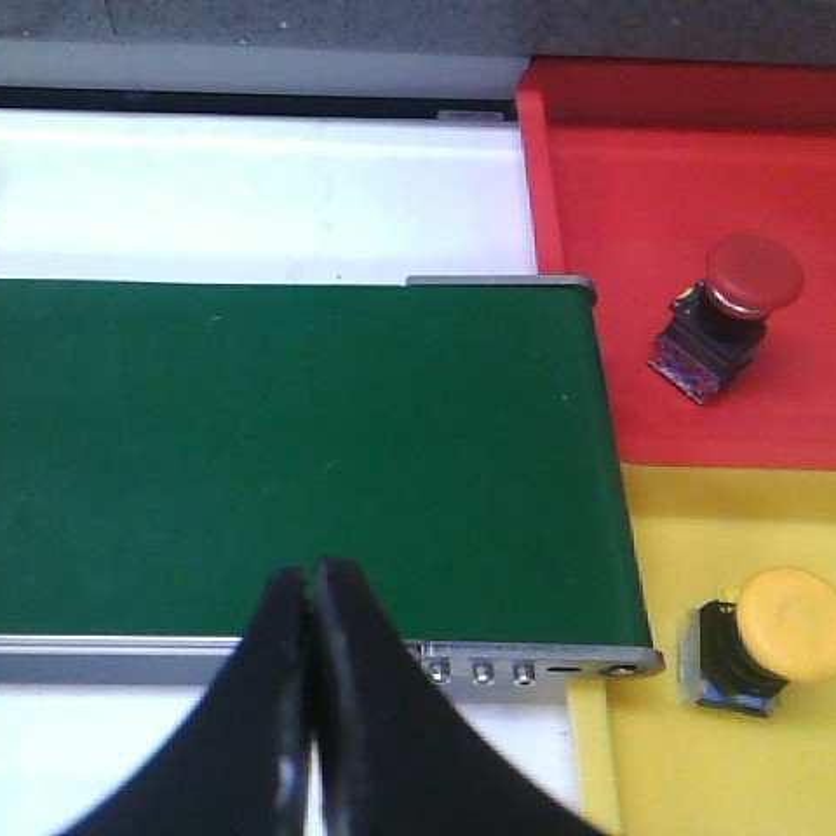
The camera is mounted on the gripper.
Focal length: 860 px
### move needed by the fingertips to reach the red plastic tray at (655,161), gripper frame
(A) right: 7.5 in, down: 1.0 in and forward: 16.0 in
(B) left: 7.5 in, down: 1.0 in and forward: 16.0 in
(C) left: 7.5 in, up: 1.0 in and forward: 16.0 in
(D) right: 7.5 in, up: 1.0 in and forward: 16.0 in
(D) right: 7.5 in, up: 1.0 in and forward: 16.0 in

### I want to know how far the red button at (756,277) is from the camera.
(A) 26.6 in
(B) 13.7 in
(B) 13.7 in

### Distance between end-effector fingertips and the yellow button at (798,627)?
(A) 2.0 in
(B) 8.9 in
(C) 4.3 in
(B) 8.9 in

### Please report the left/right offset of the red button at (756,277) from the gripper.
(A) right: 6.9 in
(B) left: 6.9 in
(A) right: 6.9 in

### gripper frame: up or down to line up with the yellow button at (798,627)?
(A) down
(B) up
(A) down

